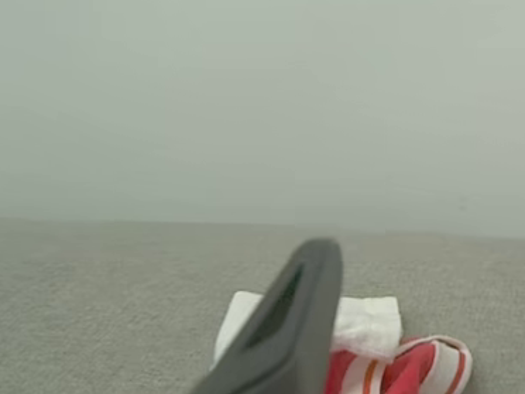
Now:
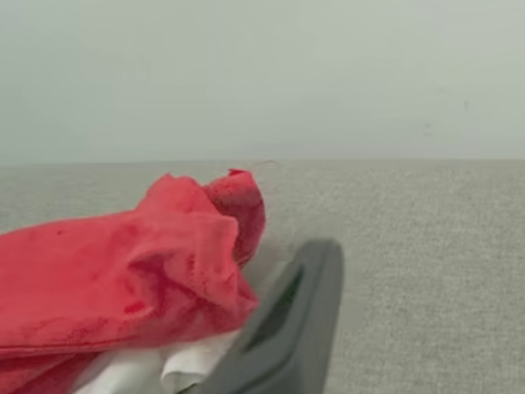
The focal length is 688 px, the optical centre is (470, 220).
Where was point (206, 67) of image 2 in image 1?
[254, 137]
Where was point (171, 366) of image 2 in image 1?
out of view
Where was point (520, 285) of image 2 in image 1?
out of view
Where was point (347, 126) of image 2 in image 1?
[381, 197]
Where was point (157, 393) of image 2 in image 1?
out of view
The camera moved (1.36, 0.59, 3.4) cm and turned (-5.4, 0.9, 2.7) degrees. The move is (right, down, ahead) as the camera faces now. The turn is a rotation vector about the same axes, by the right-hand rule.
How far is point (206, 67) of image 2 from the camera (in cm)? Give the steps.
Match in image 1: (254, 137)
Lens distortion: small
Corrected for the turn = (254, 137) rotated by (5.4, -0.9, -2.7) degrees = (233, 80)
Shift in x = 233 − 206 = 27 px
Pixels from centre = 233 − 470 = -237 px
Depth = (focal length × move right − pixels from centre × move ahead) ÷ shift = (688 × 1.36 − (-237) × 3.4) ÷ 27 = (935.68 − (-805.8)) ÷ 27 = 1741.48 ÷ 27 = 64.5 cm
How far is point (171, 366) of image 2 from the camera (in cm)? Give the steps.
Match in image 1: out of view, so can't triangulate
Estimated depth ≈ 24.6 cm
